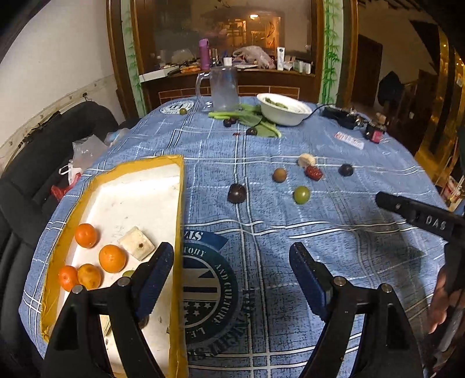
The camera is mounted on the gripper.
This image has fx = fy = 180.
If the dark plum were in the middle of the frame, which direction, left or right, would the camera turn to put the pale cube near (136, 247) there instead?
Left
If a zoomed-in crop is centered on the pale cube near (136, 247) and I want it on the brown fruit near (279, 175) instead, which way do I slide the crop, right or left?
Right
Suppose the red date stays put and the dark plum gets nudged away from it. Seen from the camera, does the dark plum slide left or right?
Left
